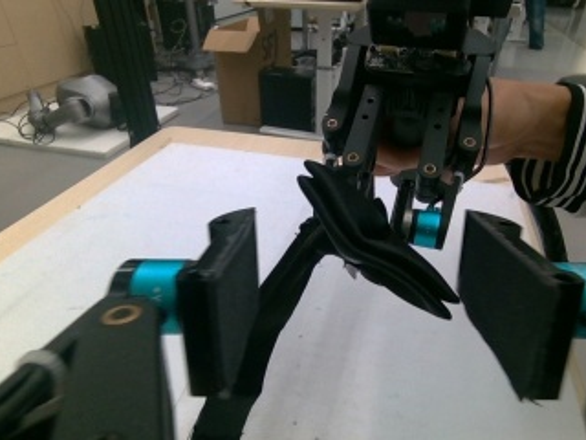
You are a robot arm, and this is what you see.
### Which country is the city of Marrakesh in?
Morocco

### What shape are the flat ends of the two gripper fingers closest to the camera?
They look like flat, roughly rectangular pads.

### What is the depth value of pixel <37, 164>, in feet?
About 7 ft from the camera.

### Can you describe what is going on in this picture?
A black fabric item with a long strap is near a black and teal gripper over a white tabletop, with a person's arm in a striped sleeve at the right and another gripper's fingers in front.

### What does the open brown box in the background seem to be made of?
It seems to be made of cardboard.

